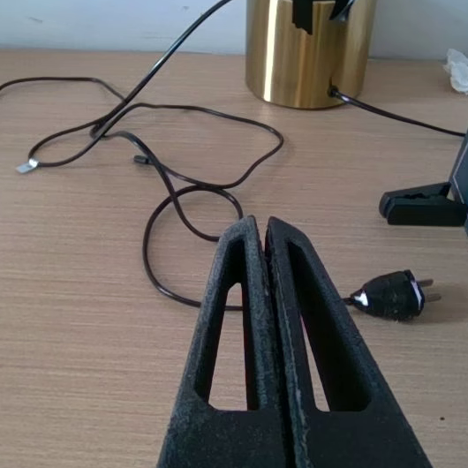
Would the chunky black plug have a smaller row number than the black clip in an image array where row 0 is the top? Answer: No.
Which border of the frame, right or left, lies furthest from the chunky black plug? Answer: Left.
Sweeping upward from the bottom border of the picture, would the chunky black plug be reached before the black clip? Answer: Yes.
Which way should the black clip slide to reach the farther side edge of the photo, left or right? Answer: Left.
